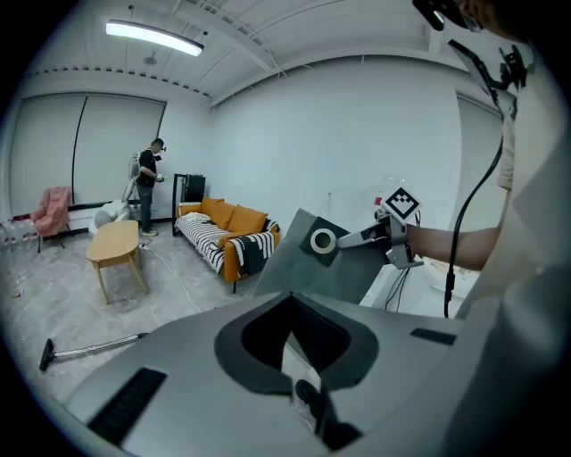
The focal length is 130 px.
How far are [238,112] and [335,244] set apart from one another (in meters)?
2.721

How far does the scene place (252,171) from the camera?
1.789 metres

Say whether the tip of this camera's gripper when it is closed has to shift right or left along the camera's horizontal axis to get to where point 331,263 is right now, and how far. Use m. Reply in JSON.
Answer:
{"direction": "right", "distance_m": 0.086}

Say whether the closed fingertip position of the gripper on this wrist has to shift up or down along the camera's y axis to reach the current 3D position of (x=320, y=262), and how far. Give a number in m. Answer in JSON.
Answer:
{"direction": "down", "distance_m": 0.026}

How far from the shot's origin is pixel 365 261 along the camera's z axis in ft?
0.853

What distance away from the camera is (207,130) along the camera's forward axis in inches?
92.05

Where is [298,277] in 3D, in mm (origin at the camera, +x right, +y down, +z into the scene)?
(22, 117, 312)

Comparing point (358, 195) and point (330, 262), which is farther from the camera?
point (358, 195)

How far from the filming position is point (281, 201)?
1.576m

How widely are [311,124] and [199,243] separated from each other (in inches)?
70.36

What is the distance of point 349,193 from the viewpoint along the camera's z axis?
116.3cm

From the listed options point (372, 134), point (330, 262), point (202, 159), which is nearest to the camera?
point (330, 262)

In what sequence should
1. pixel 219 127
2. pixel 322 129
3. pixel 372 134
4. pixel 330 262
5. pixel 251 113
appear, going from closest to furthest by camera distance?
pixel 330 262
pixel 372 134
pixel 322 129
pixel 251 113
pixel 219 127

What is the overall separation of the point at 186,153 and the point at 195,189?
894 millimetres

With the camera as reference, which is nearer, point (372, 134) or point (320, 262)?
point (320, 262)

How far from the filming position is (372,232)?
24.8 centimetres

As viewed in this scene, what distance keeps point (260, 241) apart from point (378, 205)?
1.045 meters

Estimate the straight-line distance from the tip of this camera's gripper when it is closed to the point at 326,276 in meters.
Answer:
0.200

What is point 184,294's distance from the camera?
99.1 cm

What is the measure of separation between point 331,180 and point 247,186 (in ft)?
3.918

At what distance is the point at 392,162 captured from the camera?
36.27 inches

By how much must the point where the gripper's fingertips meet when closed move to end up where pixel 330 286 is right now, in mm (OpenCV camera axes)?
(83, 74, 168)

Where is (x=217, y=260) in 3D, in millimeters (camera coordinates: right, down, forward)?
(-658, 294, 1141)

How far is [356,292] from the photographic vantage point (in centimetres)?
25.7

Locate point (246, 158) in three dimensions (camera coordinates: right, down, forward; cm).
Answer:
(-62.5, -102.8, 182.2)

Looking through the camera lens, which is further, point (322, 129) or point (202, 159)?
point (202, 159)

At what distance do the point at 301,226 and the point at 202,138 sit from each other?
335.2cm
